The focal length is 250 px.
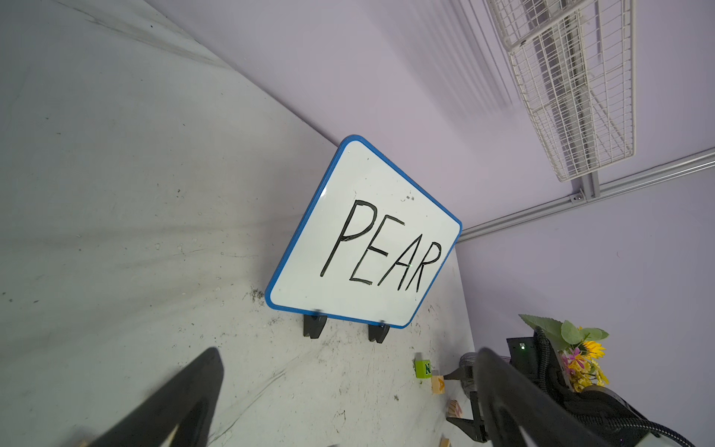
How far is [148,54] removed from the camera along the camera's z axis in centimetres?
29.9

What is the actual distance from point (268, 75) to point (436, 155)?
1.279ft

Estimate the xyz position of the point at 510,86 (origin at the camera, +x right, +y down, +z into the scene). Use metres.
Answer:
(0.289, -0.228, 0.457)

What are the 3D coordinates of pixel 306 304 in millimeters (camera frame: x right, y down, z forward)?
(-58, 100, 318)

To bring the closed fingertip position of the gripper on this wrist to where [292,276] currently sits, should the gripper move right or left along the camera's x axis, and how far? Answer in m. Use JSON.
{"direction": "left", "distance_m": 0.069}

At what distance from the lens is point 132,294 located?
222mm

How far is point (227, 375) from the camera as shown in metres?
0.256

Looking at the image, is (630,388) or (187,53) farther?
(630,388)

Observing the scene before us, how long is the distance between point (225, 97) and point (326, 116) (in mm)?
188

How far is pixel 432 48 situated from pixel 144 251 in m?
0.461

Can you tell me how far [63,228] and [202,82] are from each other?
0.230 metres

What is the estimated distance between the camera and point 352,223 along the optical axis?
1.032 feet

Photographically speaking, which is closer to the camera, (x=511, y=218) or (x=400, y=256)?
(x=400, y=256)

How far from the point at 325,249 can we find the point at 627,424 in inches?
17.85

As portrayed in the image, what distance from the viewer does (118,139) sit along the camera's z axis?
0.824ft

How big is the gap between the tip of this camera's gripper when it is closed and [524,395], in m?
0.055

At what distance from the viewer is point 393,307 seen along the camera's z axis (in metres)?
0.425

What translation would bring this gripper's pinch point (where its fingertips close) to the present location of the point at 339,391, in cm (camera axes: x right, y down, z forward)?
(-1.7, 17.2, 25.3)

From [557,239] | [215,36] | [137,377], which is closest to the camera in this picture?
[137,377]

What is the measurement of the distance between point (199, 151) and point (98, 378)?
22.6cm

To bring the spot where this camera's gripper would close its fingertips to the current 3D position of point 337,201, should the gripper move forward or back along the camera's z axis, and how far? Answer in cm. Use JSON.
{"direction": "forward", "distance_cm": 19.6}

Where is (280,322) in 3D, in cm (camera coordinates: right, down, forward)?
(-9.0, 12.0, 31.7)

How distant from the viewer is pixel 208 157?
12.37 inches

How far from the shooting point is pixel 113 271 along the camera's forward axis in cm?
21.8

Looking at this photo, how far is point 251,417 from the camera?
260 mm

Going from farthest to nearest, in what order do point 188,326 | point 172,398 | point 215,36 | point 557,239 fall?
point 557,239 > point 215,36 > point 188,326 > point 172,398

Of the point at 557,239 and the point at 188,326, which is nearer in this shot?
the point at 188,326
